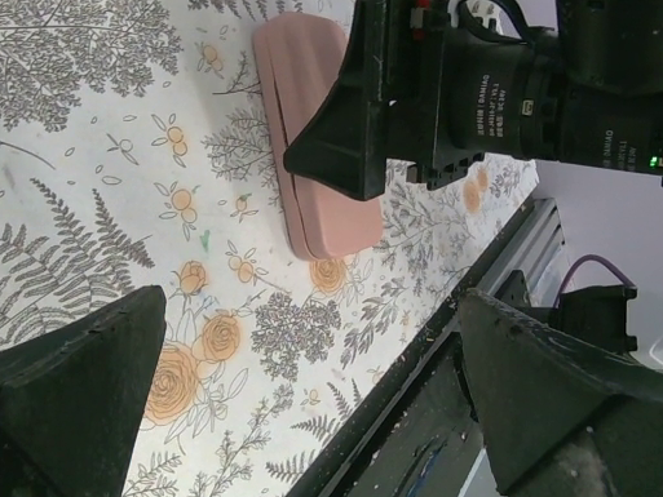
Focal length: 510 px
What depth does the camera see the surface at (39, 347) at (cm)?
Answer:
around 9.3 cm
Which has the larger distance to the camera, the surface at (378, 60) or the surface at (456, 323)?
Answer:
the surface at (456, 323)
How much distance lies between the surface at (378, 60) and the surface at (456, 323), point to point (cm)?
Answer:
around 34.9 cm
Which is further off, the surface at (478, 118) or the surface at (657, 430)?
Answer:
the surface at (478, 118)
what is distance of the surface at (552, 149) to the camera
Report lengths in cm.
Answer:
around 23.8 cm
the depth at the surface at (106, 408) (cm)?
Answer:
around 10.8 cm
